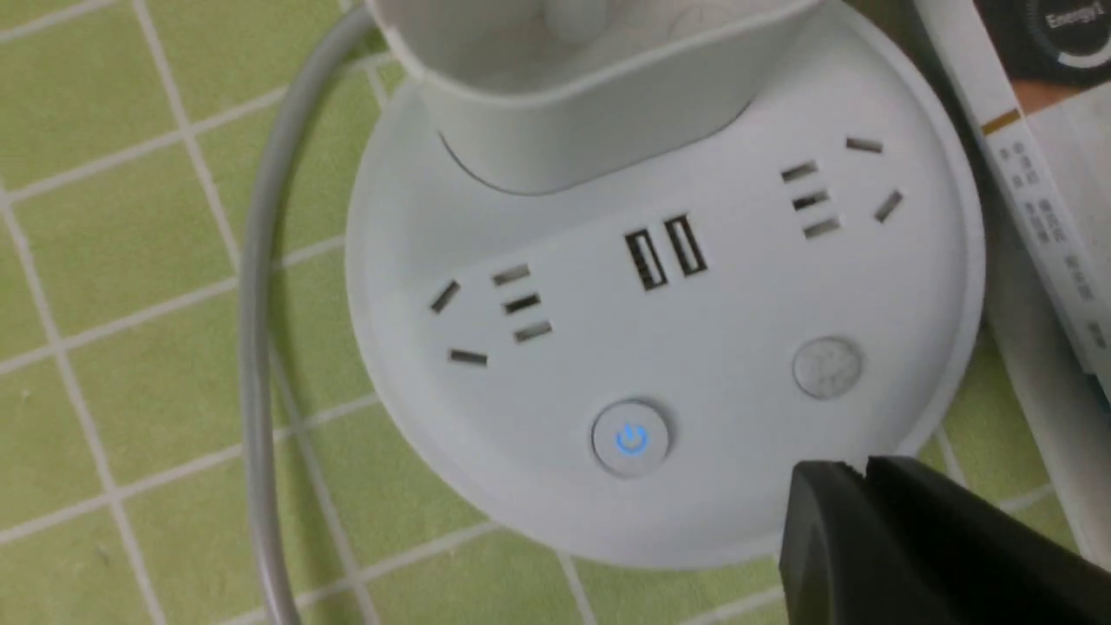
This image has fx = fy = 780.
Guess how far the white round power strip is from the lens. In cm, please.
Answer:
15.5 centimeters
